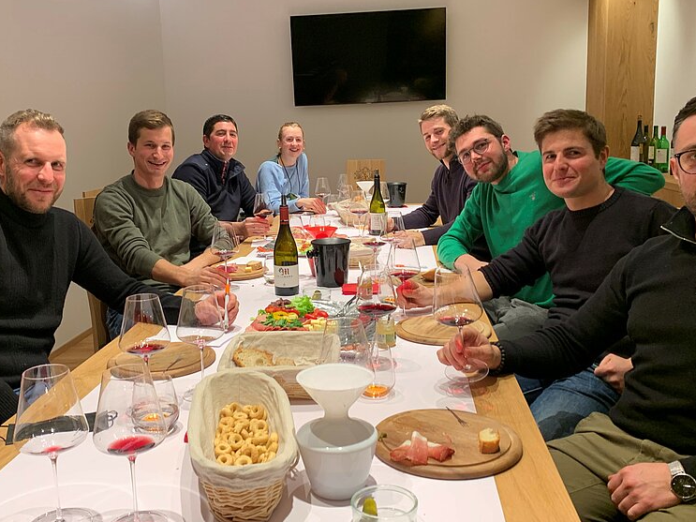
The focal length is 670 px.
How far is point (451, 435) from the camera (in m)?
1.157
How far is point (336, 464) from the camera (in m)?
1.000
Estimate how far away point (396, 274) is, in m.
2.361
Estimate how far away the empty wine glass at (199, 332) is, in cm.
157.0
